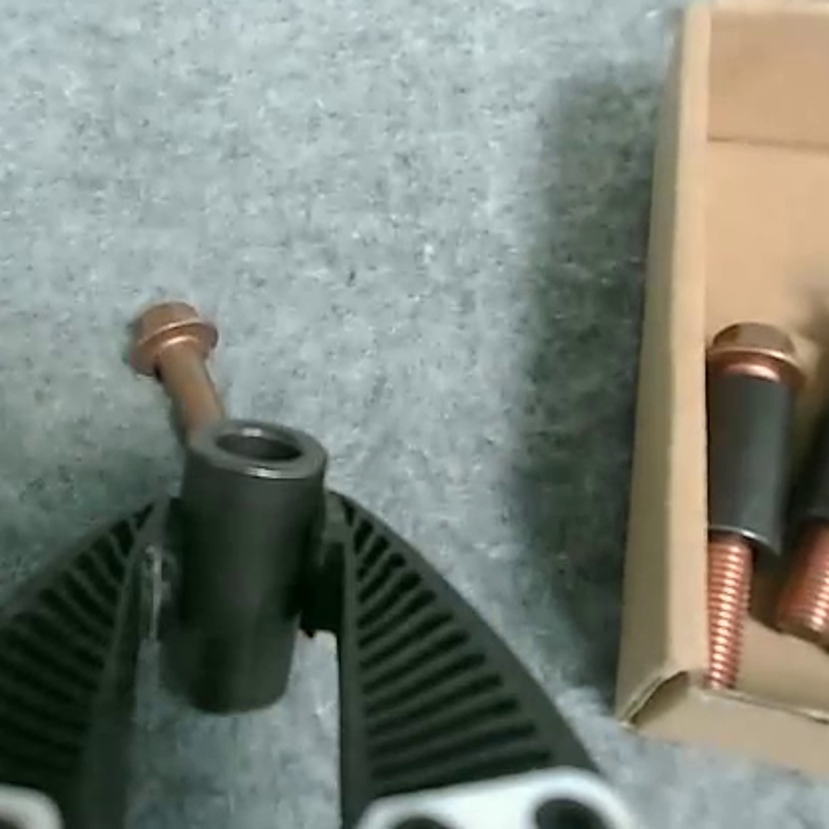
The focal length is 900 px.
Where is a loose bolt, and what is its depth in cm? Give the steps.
Location: (180, 365)
Opposite edges: (156, 382), (216, 342)
Apparent size = √((216 − 156)² + (382 − 342)²) = 72 px
Physical size ≈ 1.7 cm
Depth = focal length × physical size / apparent size = 900 × 1.7 / 72 = 21.2 cm
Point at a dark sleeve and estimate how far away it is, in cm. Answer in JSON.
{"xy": [250, 552], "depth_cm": 12.1}
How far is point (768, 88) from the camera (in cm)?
21.1
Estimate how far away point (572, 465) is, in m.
0.185
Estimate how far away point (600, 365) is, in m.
0.198
